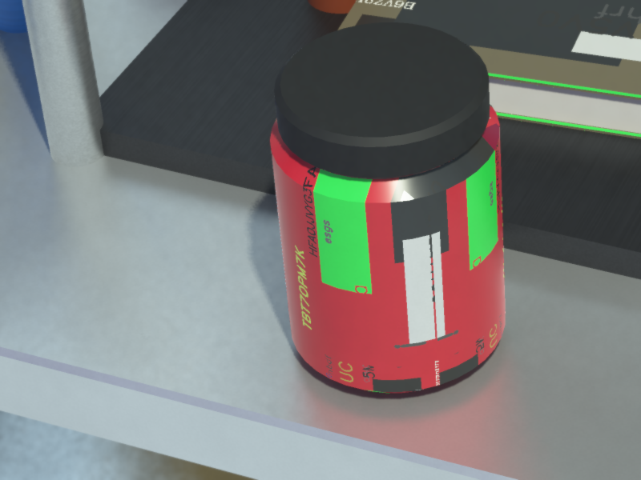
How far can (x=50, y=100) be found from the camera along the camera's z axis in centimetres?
79.3

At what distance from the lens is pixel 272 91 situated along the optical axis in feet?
2.68

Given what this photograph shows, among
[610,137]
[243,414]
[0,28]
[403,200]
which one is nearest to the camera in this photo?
[403,200]

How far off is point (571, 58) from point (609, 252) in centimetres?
8.6

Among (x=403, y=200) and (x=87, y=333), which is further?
(x=87, y=333)

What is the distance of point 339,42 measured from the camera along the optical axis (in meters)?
0.68

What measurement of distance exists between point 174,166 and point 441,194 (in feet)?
0.57

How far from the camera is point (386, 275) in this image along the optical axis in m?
0.67

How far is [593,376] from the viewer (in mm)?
702

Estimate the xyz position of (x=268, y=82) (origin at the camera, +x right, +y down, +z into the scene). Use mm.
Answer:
(-19, -58, 822)

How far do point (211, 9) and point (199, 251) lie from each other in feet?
0.44

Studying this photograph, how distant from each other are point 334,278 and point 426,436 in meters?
0.06

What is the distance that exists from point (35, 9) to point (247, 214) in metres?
0.10

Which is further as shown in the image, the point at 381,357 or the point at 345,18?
the point at 345,18

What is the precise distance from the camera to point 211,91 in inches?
32.30

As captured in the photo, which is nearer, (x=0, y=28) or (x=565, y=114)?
(x=565, y=114)

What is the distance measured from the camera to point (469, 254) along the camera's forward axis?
67.2 centimetres

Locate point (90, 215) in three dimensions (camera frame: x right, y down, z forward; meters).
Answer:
(-0.080, -0.009, 0.786)

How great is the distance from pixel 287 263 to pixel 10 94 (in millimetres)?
200

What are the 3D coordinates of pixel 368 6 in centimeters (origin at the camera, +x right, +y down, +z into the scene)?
(1.7, -8.6, 82.5)

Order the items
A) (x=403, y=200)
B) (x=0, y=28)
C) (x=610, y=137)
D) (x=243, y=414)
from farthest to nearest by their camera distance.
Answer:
(x=0, y=28)
(x=610, y=137)
(x=243, y=414)
(x=403, y=200)

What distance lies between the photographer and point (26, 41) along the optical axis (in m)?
0.88

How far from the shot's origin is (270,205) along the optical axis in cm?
78.3
